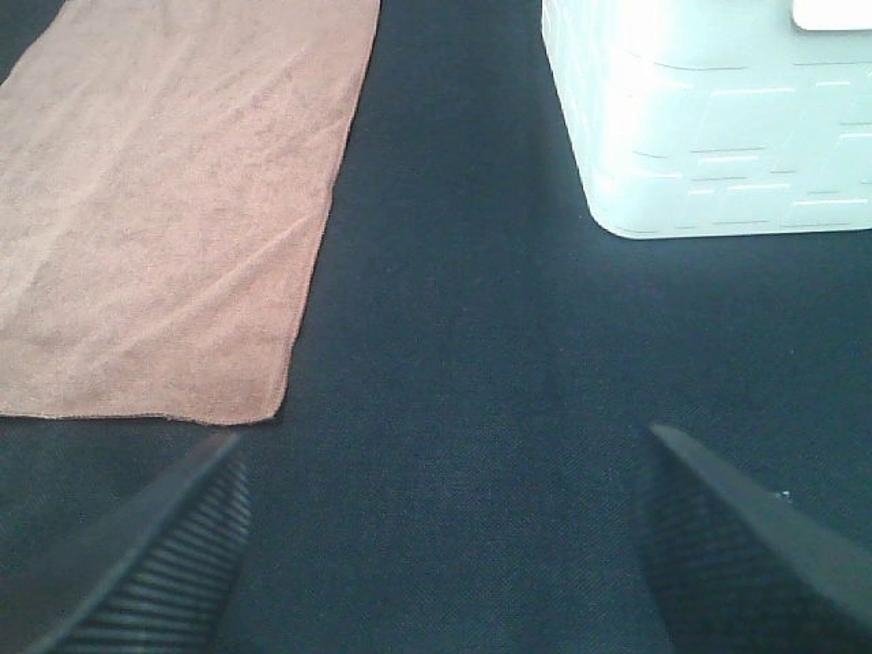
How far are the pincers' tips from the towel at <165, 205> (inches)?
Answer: ~16.9 in.
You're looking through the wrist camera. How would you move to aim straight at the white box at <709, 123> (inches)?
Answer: 6.5 in right; 1.1 in up.
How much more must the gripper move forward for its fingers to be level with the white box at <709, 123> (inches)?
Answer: ~12.1 in.
